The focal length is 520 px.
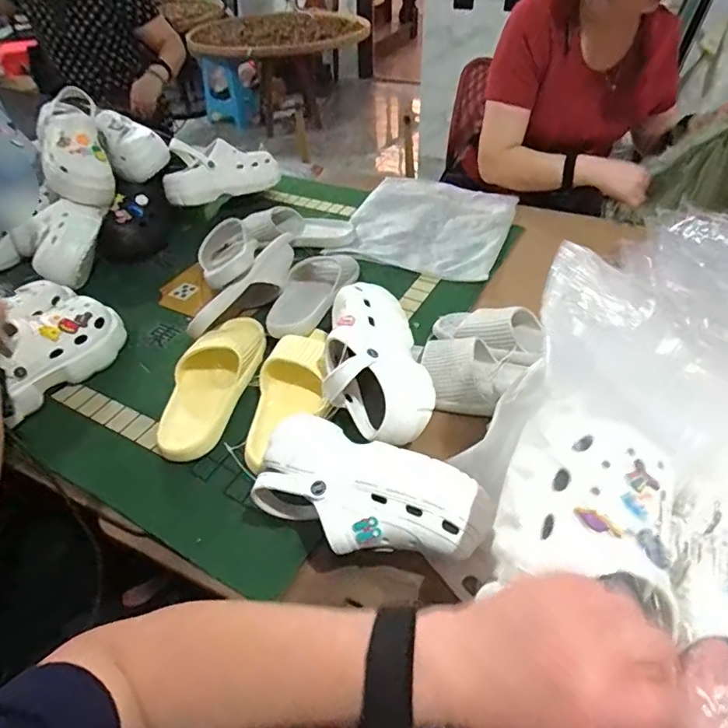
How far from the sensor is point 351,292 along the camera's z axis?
71.8 cm

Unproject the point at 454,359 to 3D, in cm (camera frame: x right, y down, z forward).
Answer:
(12.1, -0.6, 69.3)

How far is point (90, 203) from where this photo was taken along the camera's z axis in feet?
3.09

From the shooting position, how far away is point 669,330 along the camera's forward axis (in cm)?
46.2

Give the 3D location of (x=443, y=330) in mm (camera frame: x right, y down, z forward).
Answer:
(120, -51, 776)

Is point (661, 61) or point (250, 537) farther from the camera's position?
point (661, 61)

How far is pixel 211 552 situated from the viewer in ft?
1.92

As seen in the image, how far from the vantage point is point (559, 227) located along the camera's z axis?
1037 mm

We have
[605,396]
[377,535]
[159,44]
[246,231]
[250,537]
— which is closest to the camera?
[605,396]

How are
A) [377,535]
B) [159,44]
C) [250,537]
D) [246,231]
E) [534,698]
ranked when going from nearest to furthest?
[534,698]
[377,535]
[250,537]
[246,231]
[159,44]

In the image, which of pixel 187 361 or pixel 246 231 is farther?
pixel 246 231

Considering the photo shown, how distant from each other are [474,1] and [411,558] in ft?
7.65

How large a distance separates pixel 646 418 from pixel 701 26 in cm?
192.7

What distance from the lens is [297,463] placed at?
1.760ft

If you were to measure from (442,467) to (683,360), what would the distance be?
0.773 feet

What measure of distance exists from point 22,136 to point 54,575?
89.8 cm

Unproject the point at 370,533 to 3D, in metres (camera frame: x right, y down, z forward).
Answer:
(0.006, 0.163, 0.499)

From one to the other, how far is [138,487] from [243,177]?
2.325 ft

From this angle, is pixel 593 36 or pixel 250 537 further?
pixel 593 36

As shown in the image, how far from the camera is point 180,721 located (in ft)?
0.94

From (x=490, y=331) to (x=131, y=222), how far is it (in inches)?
28.14

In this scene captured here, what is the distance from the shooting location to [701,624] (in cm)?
32.8

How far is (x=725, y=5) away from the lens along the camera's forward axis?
166.4 centimetres
